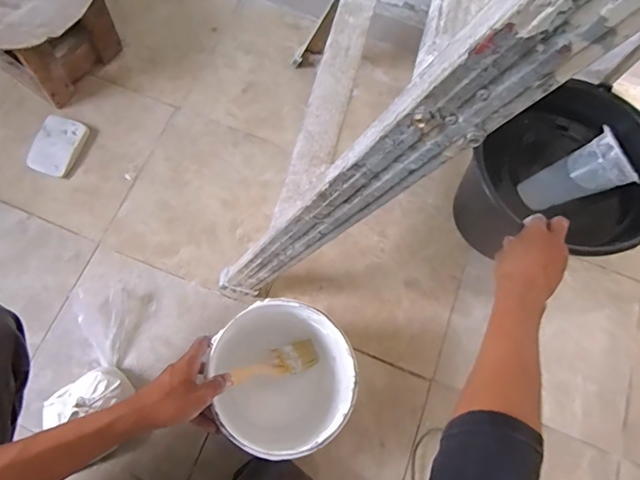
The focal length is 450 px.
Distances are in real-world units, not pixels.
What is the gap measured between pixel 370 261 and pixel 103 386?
0.46 meters

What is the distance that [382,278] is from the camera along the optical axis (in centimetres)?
77.1

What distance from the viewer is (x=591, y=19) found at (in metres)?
0.21

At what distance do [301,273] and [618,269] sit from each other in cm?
55.7

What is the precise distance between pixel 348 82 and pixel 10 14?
0.53 meters

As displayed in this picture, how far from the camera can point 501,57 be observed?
0.24 meters

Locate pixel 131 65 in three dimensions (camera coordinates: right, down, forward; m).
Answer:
(-0.364, -0.334, 0.832)

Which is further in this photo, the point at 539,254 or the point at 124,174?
the point at 124,174

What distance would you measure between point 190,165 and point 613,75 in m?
0.77

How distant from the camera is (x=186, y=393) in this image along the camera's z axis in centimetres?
45.5

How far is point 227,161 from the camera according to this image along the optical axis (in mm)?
801

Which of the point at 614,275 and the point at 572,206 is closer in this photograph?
the point at 572,206

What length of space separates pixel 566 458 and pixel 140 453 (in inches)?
25.08

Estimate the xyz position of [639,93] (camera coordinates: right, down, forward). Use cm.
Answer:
(62.2, -28.8, 95.7)

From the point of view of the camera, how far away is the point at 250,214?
0.77 m

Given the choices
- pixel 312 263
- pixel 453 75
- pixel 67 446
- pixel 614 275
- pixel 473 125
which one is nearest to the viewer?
pixel 453 75

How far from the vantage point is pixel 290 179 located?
561 millimetres

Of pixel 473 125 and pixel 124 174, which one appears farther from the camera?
pixel 124 174

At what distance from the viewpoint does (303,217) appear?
0.44 m

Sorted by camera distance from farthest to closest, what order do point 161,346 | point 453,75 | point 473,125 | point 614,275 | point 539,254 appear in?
point 614,275
point 161,346
point 539,254
point 473,125
point 453,75

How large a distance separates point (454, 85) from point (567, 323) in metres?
0.67

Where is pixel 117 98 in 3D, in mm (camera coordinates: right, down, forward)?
(-383, -266, 808)

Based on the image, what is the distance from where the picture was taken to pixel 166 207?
0.76 metres
